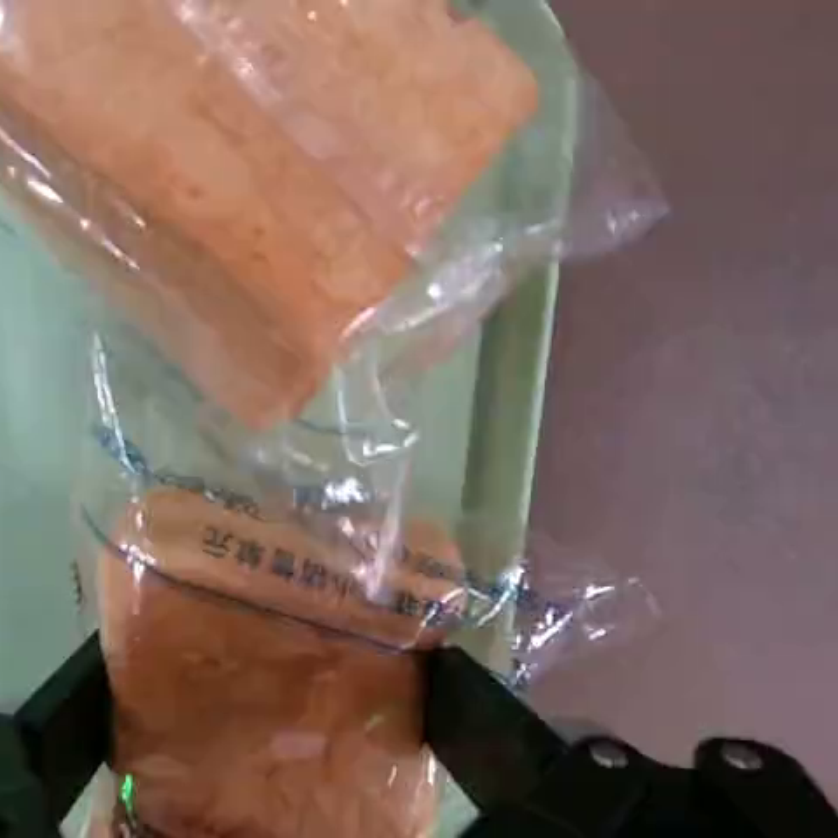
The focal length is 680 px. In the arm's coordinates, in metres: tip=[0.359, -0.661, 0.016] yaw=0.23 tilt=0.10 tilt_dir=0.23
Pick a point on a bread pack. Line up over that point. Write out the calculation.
Bread pack: at (271, 700)
Where the gripper would land: (288, 648)
Offset right in the image ≈ -0.003 m
Offset up in the image ≈ 0.008 m (measured in the arm's xy plane; from this camera angle, the point appears below the landing spot)
Image right, in the arm's axes = (cos(yaw), sin(yaw)) = (cos(0.23), sin(0.23)) = (0.974, 0.228)
Image up, in the arm's axes = (-sin(yaw), cos(yaw)) = (-0.228, 0.974)
Move = offset right × image right + offset up × image up = -0.003 × (0.974, 0.228) + 0.008 × (-0.228, 0.974) = (-0.005, 0.007) m
Goal = tip + move = (0.359, -0.661) + (-0.005, 0.007) = (0.354, -0.654) m
Distance to move = √((-0.005)² + 0.007²) = 0.009 m
Lined up already (within 0.02 m)? 0.009 < 0.02, so yes
